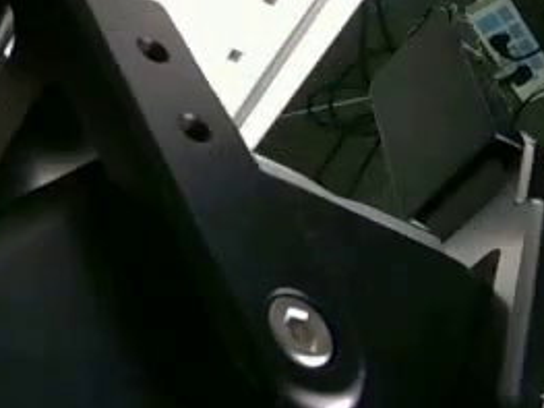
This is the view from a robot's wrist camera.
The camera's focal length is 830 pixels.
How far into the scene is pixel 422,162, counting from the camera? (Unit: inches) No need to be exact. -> Roughly 6 in.
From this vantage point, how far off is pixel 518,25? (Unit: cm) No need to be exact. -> It's about 137 cm away.
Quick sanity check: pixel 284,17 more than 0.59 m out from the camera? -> No.
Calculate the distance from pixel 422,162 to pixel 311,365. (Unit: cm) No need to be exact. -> About 8 cm apart.
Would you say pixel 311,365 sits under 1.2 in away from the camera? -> No.
